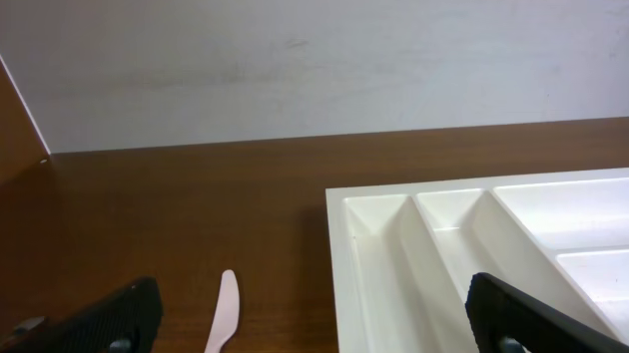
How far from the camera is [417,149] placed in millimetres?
545

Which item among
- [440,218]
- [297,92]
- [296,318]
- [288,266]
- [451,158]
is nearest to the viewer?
[296,318]

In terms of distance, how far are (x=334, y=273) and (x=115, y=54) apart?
543 millimetres

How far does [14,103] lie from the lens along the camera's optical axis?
0.578 metres

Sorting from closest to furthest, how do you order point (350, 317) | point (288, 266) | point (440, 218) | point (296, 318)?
point (350, 317), point (296, 318), point (288, 266), point (440, 218)

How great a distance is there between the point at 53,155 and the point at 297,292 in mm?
624

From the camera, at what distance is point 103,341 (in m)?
0.071

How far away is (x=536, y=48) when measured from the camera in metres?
0.541

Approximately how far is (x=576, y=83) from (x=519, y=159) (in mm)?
221

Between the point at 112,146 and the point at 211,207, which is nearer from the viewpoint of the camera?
the point at 211,207

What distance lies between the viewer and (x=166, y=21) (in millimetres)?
525

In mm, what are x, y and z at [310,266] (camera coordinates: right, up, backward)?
(-5, -93, -334)

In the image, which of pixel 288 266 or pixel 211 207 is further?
pixel 211 207

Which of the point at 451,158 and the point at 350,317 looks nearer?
the point at 350,317

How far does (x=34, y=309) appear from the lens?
1.027 ft

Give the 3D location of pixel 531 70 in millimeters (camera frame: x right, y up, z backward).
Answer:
(380, 186, -559)

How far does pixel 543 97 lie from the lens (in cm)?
58.1

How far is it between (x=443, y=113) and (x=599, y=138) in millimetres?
251

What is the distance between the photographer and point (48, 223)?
1.435 ft

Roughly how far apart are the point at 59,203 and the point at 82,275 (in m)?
0.196

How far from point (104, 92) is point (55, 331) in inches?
25.23

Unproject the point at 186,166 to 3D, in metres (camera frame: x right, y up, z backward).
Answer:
(-0.219, 0.018, -0.555)

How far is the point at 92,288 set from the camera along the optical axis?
0.330 metres
